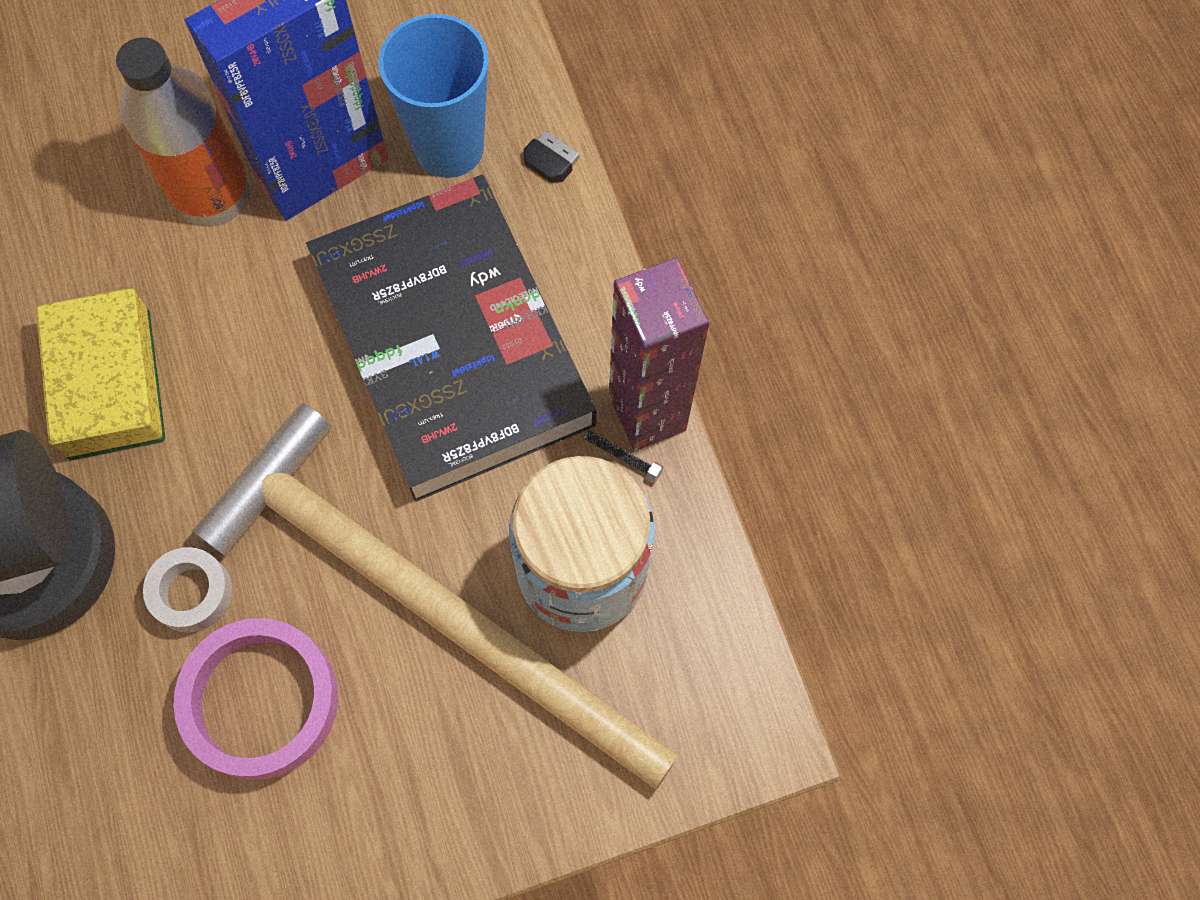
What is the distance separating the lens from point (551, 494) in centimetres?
76.5

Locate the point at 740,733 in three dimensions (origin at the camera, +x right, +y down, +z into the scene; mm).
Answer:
(89, 180, 840)

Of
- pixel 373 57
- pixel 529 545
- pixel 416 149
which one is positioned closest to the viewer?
pixel 529 545

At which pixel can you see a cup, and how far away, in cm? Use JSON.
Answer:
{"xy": [438, 75], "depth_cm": 93.6}

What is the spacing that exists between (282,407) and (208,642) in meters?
0.171

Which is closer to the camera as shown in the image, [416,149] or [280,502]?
[280,502]

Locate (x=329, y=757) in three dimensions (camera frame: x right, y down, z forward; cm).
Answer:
(-17.0, 19.4, 83.3)

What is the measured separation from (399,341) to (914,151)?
131.8 centimetres

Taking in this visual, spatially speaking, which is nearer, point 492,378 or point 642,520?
point 642,520

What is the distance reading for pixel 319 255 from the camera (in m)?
0.910

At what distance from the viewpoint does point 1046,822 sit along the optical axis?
66.17 inches

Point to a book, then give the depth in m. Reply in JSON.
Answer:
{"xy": [451, 336], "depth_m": 0.891}

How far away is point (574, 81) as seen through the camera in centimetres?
202.9

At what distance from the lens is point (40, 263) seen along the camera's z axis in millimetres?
941

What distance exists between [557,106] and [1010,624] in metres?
1.084

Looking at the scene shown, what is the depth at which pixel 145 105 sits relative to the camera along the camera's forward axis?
0.828 metres

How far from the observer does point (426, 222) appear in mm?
919

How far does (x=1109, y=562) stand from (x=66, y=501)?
1404mm

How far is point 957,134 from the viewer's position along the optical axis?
2.005 m
